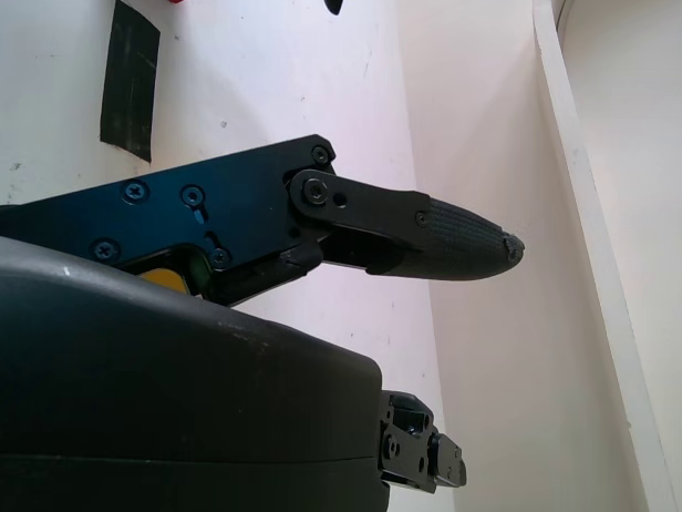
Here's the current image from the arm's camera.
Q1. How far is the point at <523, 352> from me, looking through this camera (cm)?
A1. 65.3 centimetres

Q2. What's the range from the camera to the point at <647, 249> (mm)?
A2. 641 millimetres

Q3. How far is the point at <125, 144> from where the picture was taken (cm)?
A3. 22.0 centimetres

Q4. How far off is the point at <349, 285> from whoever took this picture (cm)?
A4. 43.9 centimetres

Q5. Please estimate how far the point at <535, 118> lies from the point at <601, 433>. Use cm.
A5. 49.4 centimetres

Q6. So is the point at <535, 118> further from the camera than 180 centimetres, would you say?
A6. No

